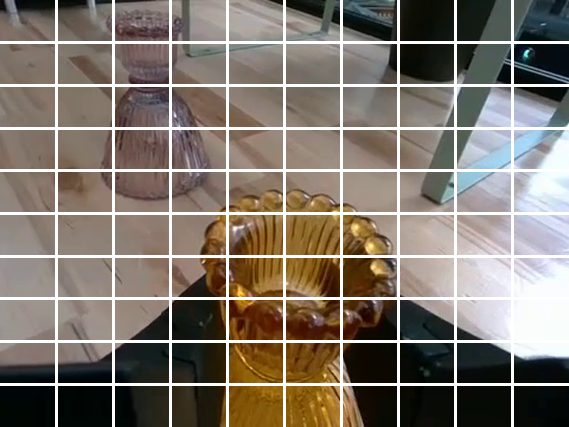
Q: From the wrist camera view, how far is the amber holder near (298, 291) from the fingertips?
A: 0.006 meters
